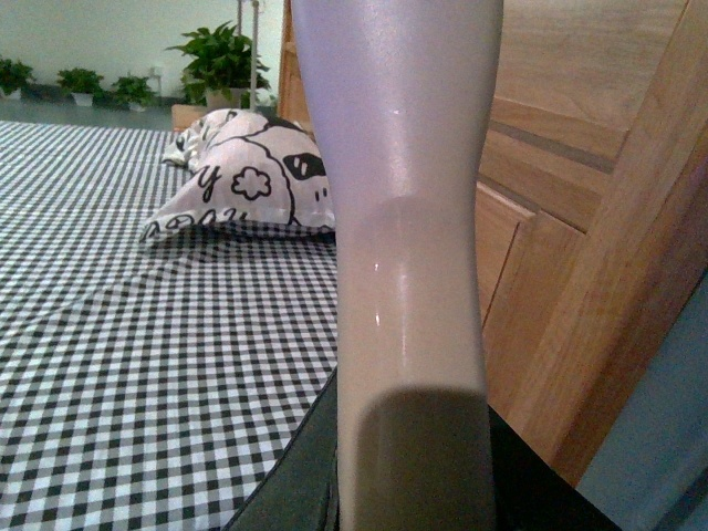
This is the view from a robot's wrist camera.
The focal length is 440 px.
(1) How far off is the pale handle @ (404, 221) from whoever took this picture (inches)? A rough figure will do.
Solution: 3 inches from the camera.
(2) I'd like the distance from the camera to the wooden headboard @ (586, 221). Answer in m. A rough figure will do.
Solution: Maybe 0.36 metres.
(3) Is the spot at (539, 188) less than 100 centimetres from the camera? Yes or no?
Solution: Yes.
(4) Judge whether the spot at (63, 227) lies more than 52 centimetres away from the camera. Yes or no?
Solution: Yes.
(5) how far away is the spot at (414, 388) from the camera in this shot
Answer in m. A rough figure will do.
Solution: Roughly 0.07 metres from the viewpoint.
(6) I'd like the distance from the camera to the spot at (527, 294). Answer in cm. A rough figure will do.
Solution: About 43 centimetres.
